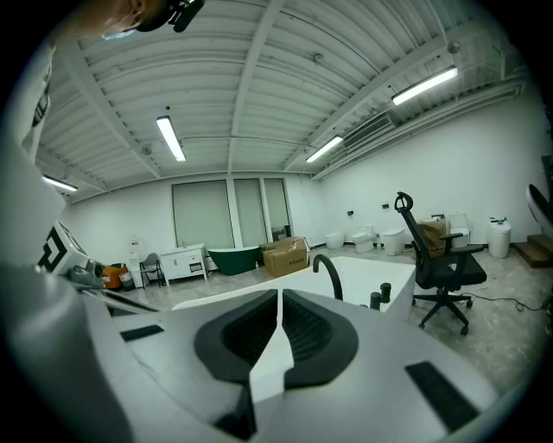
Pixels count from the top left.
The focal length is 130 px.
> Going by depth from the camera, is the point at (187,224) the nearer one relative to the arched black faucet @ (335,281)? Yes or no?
No.
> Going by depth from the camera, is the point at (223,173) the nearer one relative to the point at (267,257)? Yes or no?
No.
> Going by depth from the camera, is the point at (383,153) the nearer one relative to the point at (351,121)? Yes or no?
No.
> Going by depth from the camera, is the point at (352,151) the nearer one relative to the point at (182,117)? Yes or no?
No.
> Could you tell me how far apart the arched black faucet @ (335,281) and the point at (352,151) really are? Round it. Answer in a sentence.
From the arched black faucet @ (335,281) to the point at (352,151) it is 3.7 m.
